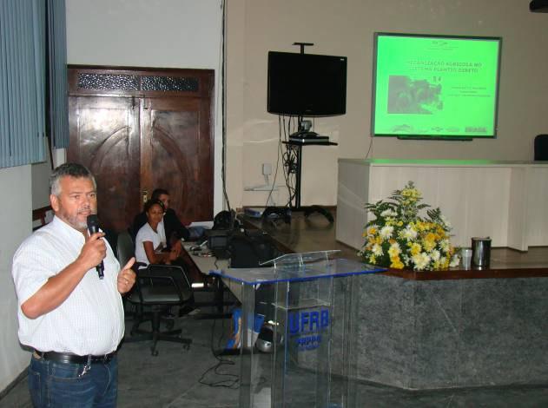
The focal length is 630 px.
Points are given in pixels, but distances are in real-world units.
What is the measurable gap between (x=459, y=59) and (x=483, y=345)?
15.8 ft

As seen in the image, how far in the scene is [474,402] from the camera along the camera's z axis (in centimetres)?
424

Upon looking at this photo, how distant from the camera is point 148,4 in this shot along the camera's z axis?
24.6 feet

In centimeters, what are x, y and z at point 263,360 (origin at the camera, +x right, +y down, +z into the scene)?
(-6, 84, 334)

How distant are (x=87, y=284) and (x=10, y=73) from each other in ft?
7.79

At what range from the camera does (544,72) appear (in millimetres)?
8688

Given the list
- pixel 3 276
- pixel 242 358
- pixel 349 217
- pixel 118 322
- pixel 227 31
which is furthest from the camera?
pixel 227 31

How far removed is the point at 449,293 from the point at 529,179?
141 cm

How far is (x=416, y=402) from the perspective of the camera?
421 cm

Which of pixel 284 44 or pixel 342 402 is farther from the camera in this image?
pixel 284 44

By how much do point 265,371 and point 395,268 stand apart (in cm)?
138

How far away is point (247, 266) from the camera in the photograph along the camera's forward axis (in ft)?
16.8

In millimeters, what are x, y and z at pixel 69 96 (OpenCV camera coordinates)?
(-2434, -1279, 7461)

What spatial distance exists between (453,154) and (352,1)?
2478mm

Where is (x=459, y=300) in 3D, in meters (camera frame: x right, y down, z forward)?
(1.29, 0.67, 4.36)

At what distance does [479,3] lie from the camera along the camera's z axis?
8.47m

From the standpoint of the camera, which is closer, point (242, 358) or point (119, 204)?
point (242, 358)

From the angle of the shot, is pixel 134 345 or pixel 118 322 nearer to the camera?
pixel 118 322

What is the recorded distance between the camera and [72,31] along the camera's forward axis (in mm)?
7371

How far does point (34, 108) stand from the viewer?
4.66 m

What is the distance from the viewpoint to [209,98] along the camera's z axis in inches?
307

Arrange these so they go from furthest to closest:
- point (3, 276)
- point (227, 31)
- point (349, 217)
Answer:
point (227, 31)
point (349, 217)
point (3, 276)

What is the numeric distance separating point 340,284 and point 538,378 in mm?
1714
